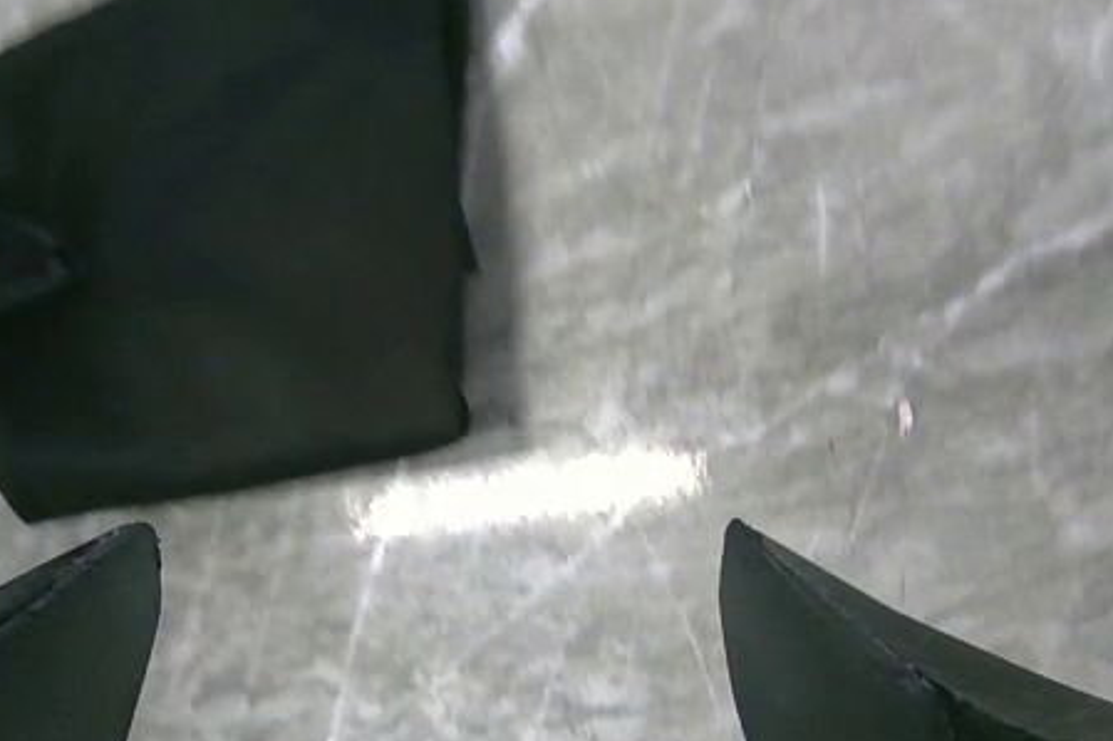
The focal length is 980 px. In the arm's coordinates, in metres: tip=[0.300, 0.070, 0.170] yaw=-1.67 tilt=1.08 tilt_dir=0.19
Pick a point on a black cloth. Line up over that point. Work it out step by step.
Black cloth: at (236, 137)
Spot straight below the gripper: (715, 557)
Gap right in the image: about -0.179 m
Gap up in the image: about 0.163 m
Image right, in the arm's axes = (cos(yaw), sin(yaw)) = (cos(-1.67), sin(-1.67)) = (-0.099, -0.995)
Image up, in the arm's axes = (-sin(yaw), cos(yaw)) = (0.995, -0.099)
Move = gap right * image right + gap up * image up = -0.179 * (-0.099, -0.995) + 0.163 * (0.995, -0.099) = (0.180, 0.162) m
Target = tip + move = (0.300, 0.070) + (0.180, 0.162) = (0.480, 0.232) m
Length of the move = sqrt(0.180^2 + 0.162^2) = 0.242 m
Already lined up (within 0.02 m)? 0.242 >= 0.02, so no
